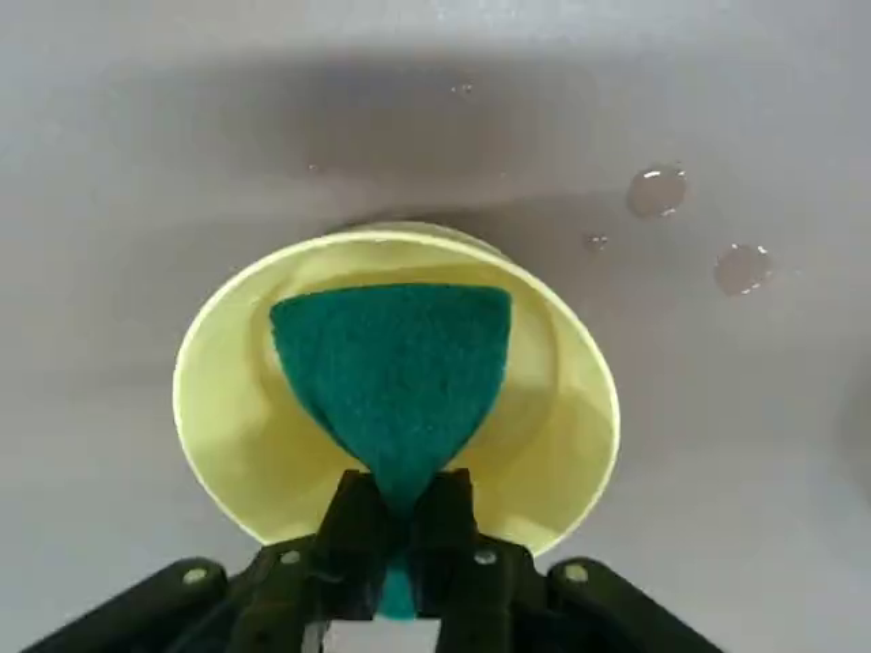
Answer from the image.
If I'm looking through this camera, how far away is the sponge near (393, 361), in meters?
The camera is 0.131 m from the sponge near (393, 361).

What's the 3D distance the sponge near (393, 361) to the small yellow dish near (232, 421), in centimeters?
roughly 6.1 cm

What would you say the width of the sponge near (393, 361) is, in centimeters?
4.9 cm or so.

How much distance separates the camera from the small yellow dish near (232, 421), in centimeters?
I'd estimate 15.8 cm.

